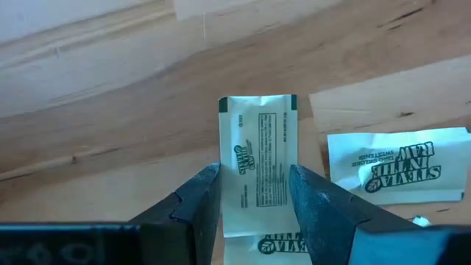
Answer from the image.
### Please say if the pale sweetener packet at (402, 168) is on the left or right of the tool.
Right.

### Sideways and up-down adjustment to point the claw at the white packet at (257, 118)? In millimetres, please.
1mm left / 27mm up.

